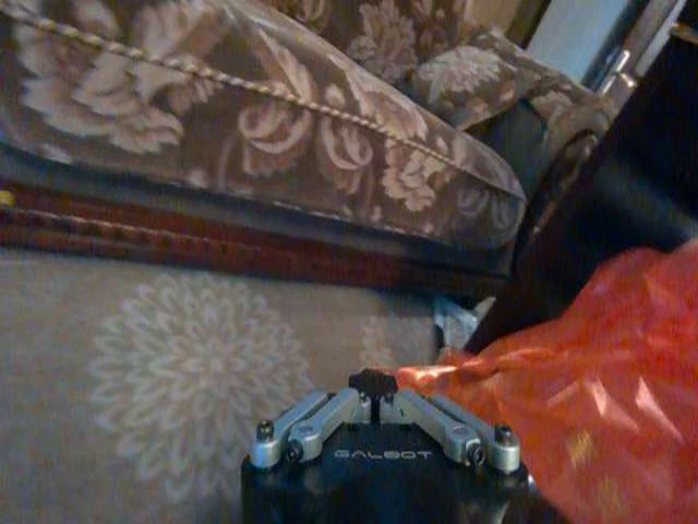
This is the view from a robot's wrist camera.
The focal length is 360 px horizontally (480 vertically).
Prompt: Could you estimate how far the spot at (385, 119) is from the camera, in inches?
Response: Around 30.9in.

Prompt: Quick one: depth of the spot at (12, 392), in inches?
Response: Around 21.5in.

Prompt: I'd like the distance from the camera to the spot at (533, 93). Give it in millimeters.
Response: Around 1246mm.

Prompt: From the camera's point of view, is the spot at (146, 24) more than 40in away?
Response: No.

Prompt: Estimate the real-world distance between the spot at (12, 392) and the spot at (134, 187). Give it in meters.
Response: Around 0.306m.

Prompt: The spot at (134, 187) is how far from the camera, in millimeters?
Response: Around 665mm.

